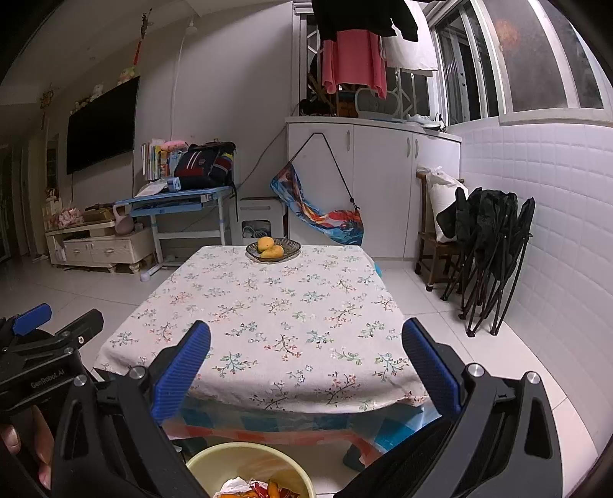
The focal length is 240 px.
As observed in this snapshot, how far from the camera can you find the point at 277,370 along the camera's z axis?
26.2cm

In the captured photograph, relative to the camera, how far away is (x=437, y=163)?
131.1 cm

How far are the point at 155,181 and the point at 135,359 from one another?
1593 mm

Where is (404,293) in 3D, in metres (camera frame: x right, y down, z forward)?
(0.568, 0.212, 1.278)

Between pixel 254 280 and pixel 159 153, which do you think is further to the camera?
pixel 159 153

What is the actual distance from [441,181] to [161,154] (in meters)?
1.94

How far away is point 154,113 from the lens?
4.485ft

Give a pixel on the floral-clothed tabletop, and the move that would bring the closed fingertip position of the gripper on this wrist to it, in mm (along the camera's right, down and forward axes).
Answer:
[276, 307], offset (-54, 51, 279)

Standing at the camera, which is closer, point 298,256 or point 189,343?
point 189,343

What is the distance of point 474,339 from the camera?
83.5 cm

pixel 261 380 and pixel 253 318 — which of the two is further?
pixel 253 318

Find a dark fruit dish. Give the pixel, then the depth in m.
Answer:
[273,249], 0.604 m

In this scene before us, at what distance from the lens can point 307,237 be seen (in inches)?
58.85

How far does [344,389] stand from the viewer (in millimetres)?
249

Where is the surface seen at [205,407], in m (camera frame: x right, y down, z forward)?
(-0.150, 0.224, 0.276)

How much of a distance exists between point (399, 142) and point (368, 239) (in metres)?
0.67

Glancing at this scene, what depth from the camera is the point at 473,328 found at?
0.88 m

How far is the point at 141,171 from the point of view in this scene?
154.0 centimetres

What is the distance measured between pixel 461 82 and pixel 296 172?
1.59 meters
